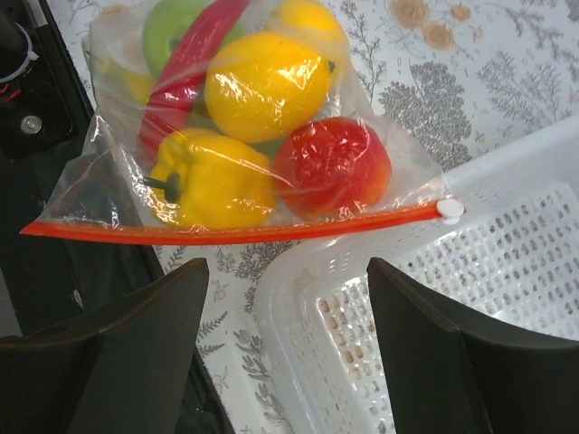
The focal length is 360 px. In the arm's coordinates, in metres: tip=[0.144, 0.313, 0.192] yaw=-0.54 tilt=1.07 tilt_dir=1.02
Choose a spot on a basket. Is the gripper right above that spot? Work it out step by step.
Basket: at (507, 262)
Going straight down, the gripper lands at: (285, 274)
Offset right in the image ~ 0.208 m
Offset up in the image ~ 0.017 m
Image right, in the arm's axes = (cos(yaw), sin(yaw)) = (cos(-0.54), sin(-0.54)) = (0.858, -0.514)
Image up, in the arm's axes = (-sin(yaw), cos(yaw)) = (0.514, 0.858)
Move = offset right * image right + offset up * image up = 0.208 * (0.858, -0.514) + 0.017 * (0.514, 0.858) = (0.187, -0.092) m
Goal = tip + move = (0.144, 0.313) + (0.187, -0.092) = (0.331, 0.221) m
Length of the move = sqrt(0.187**2 + (-0.092)**2) = 0.208 m
Lined up (within 0.02 m)? 0.208 >= 0.02, so no
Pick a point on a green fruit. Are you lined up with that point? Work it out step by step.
Green fruit: at (164, 38)
Going straight down, the gripper lands at: (285, 274)
Offset right in the image ~ -0.083 m
Offset up in the image ~ 0.156 m
Image right, in the arm's axes = (cos(yaw), sin(yaw)) = (cos(-0.54), sin(-0.54)) = (0.858, -0.514)
Image up, in the arm's axes = (-sin(yaw), cos(yaw)) = (0.514, 0.858)
Move = offset right * image right + offset up * image up = -0.083 * (0.858, -0.514) + 0.156 * (0.514, 0.858) = (0.009, 0.177) m
Goal = tip + move = (0.144, 0.313) + (0.009, 0.177) = (0.153, 0.490) m
Length of the move = sqrt(0.009**2 + 0.177**2) = 0.177 m
Lined up (within 0.02 m)? 0.177 >= 0.02, so no
